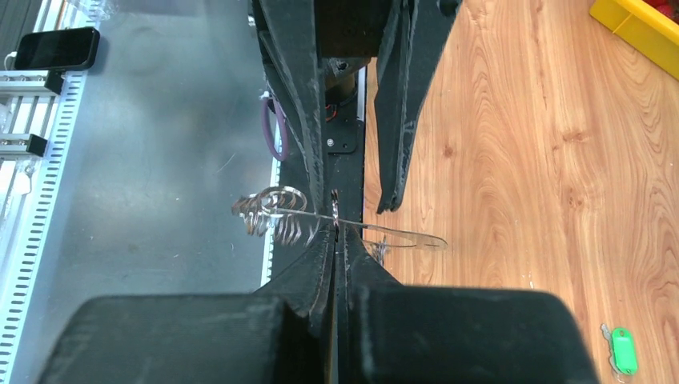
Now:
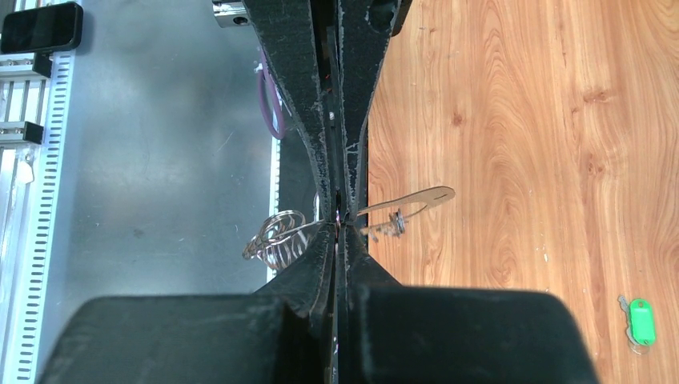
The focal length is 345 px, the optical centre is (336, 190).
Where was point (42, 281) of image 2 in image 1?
[27, 294]
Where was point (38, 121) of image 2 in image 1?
[42, 134]
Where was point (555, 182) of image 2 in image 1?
[539, 213]
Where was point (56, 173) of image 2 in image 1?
[54, 185]
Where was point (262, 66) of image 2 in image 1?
[267, 93]
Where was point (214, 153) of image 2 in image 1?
[216, 172]
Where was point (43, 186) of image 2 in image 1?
[40, 197]
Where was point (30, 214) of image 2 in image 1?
[23, 226]
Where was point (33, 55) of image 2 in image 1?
[46, 73]
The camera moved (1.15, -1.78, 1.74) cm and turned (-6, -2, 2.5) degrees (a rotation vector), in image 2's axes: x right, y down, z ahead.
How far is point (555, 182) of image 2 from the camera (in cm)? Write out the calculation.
Same point in image 1: (539, 213)
Lens distortion: small
Without the rotation = (539, 213) rotated by (6, 2, -2.5) degrees = (556, 168)
Shift in y = 168 - 182 = -14 px
Pixels from centre = 168 - 190 = -22 px
Depth = (focal length · move down - pixels from centre · move ahead) / shift = (345 · (-1.78) - (-22) · 1.74) / (-14) = (-614.1 - (-38.28)) / (-14) = -575.82 / (-14) = 41.1 cm
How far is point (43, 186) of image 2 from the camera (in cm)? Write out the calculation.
Same point in image 1: (40, 197)
Lens distortion: small
Without the rotation = (40, 197) rotated by (6, 2, -2.5) degrees = (60, 173)
Shift in x = 60 - 43 = 17 px
Pixels from centre = 60 - 336 = -276 px
Depth = (focal length · move right - pixels from centre · move ahead) / shift = (345 · 1.15 - (-276) · 1.74) / 17 = (396.75 - (-480.24)) / 17 = 876.99 / 17 = 51.6 cm
